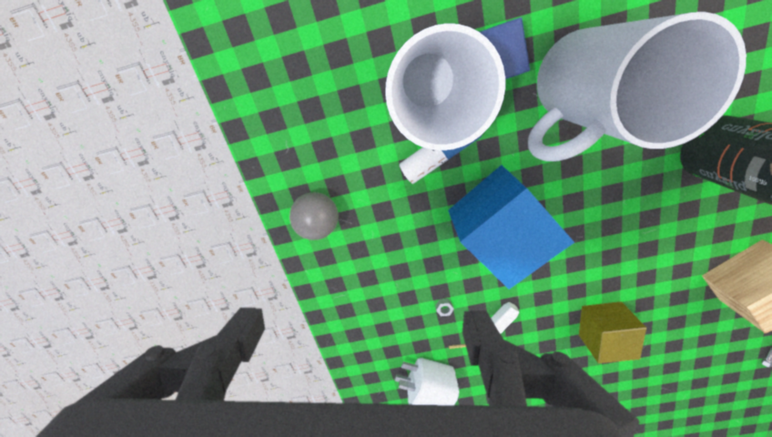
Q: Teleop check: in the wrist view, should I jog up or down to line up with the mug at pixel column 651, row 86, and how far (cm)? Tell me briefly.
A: About 7.2 cm up.
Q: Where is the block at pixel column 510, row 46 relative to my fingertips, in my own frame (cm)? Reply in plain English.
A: 9.2 cm right, 9.7 cm up and 17.1 cm forward in the gripper frame.
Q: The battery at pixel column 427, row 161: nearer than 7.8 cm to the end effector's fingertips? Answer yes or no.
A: no
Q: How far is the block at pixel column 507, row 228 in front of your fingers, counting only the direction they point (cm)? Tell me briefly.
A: Around 14.6 cm to go.
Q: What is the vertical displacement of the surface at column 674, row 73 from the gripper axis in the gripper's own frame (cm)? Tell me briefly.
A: You need 8.0 cm up.
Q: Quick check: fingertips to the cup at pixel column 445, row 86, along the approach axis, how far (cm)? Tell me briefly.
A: 20.3 cm ahead.
